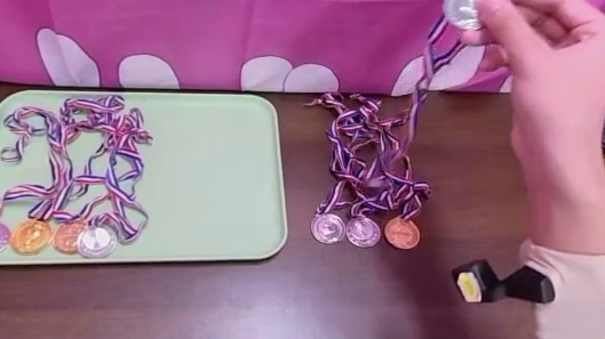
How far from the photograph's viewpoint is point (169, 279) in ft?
1.759

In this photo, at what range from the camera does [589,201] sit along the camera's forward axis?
13.57 inches

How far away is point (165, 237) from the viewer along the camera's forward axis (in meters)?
0.543

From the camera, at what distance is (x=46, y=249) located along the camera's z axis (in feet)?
1.717

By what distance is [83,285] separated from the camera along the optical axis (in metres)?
0.516

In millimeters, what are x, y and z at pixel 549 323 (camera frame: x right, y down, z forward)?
(154, 106, 370)

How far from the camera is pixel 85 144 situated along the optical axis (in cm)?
58.6

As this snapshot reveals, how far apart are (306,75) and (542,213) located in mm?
362

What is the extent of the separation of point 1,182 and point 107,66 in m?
0.173

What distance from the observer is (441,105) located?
2.429ft

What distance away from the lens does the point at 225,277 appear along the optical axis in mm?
547

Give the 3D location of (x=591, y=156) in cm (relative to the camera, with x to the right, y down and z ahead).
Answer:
(17.2, -1.0, 34.4)

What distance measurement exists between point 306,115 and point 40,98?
30.5cm

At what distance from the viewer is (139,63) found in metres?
0.603

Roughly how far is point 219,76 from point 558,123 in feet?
1.299

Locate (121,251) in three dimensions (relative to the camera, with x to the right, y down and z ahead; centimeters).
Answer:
(-17.3, 8.7, 53.5)

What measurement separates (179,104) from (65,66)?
0.429 feet
